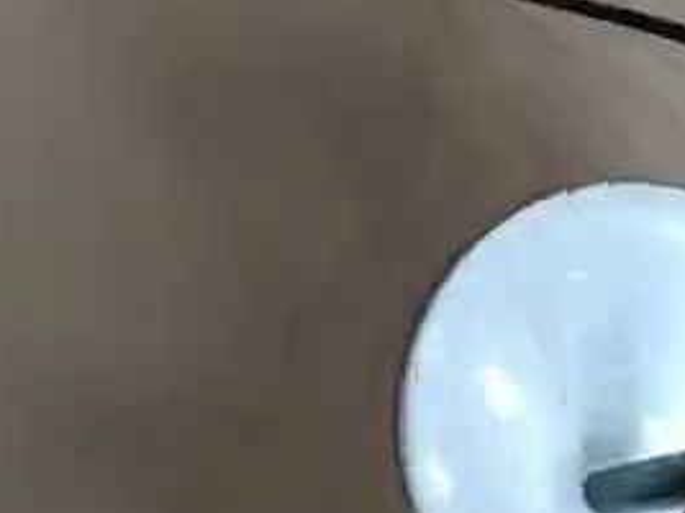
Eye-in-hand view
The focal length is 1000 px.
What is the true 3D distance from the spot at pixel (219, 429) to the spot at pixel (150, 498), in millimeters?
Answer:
24 mm
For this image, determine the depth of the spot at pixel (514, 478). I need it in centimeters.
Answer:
25.5 cm
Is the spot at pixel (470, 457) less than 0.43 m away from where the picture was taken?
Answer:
yes
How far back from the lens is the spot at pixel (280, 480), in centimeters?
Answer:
25.1 cm
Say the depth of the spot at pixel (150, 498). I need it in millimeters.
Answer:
244 mm
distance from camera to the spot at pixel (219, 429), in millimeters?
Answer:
252 mm
